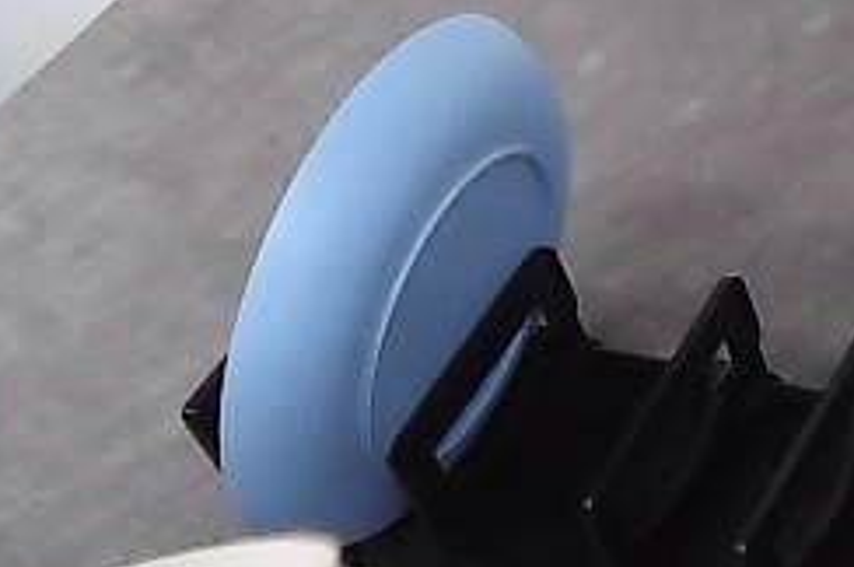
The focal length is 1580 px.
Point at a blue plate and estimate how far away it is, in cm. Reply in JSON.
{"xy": [428, 183], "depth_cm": 49.7}
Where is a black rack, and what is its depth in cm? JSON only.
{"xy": [701, 516], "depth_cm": 53.9}
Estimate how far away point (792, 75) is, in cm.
72.9
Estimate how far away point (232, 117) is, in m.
0.908
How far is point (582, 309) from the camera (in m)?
0.667
